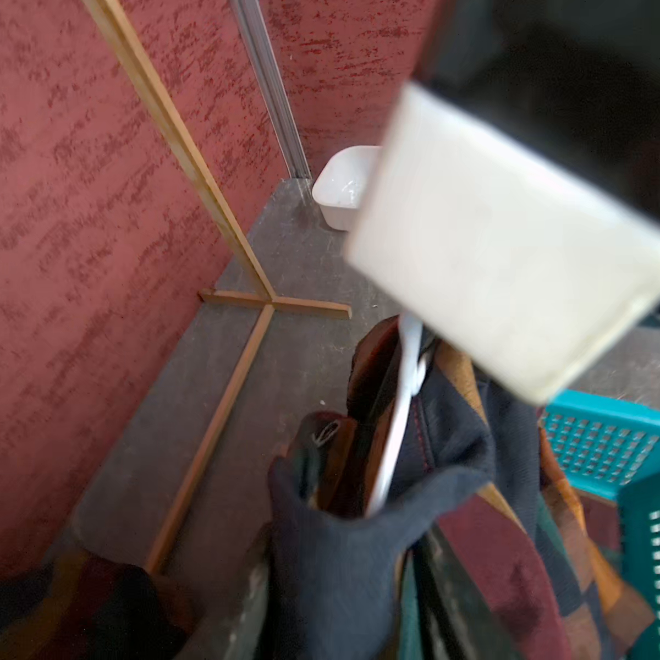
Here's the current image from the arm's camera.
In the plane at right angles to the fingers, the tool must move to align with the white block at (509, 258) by 2cm right and 8cm up.
